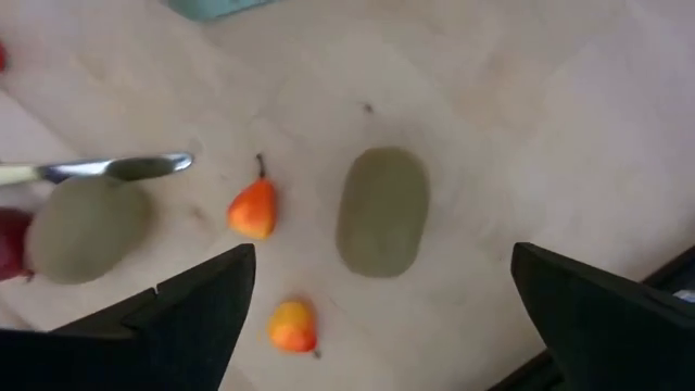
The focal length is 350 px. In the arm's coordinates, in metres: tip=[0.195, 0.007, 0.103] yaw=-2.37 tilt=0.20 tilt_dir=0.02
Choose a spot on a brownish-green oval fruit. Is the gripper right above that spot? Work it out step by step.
Brownish-green oval fruit: pixel (382, 211)
Spot straight below the gripper: (390, 206)
Gap right in the picture: about -0.004 m
Gap up in the picture: about -0.002 m
Picture right, in the arm's axes = (cos(yaw), sin(yaw)) = (cos(-2.37), sin(-2.37)) = (-0.717, -0.697)
Picture up, in the arm's axes = (-sin(yaw), cos(yaw)) = (0.697, -0.717)
Move = gap right * picture right + gap up * picture up = -0.004 * (-0.717, -0.697) + (-0.002) * (0.697, -0.717) = (0.001, 0.004) m
New position = tip + move = (0.195, 0.007) + (0.001, 0.004) = (0.196, 0.011) m
Distance to move = sqrt(0.001^2 + 0.004^2) = 0.004 m
Lined up (within 0.02 m)? 0.004 < 0.02, so yes
